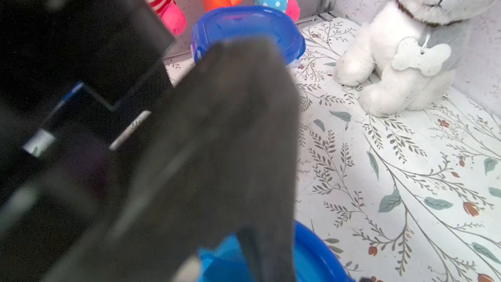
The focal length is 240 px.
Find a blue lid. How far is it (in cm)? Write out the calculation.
Location: (242, 21)
Edges: (192, 33), (301, 34)
Size in the image = √((301 - 192)² + (34 - 33)²) = 109 px
Real size ≈ 8.5 cm
Depth = focal length · real size / size in the image = 240 · 8.5 / 109 = 18.7 cm
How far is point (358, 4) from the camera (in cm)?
52.7
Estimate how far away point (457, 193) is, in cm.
28.3
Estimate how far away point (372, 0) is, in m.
0.497
